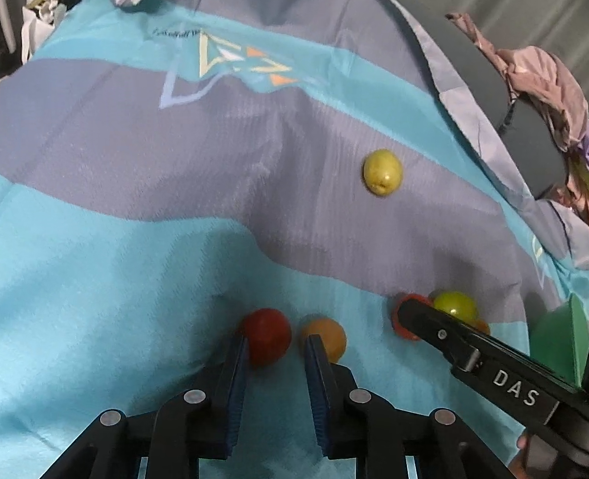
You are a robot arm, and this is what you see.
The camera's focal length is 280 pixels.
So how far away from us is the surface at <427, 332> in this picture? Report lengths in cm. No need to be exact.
14 centimetres
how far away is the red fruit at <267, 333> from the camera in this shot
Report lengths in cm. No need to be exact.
12 centimetres
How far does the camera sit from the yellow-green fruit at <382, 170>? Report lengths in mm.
226 millimetres
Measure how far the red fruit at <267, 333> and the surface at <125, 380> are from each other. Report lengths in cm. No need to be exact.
7 centimetres
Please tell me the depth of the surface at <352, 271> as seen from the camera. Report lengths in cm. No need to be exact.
19 centimetres
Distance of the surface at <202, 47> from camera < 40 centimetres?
yes
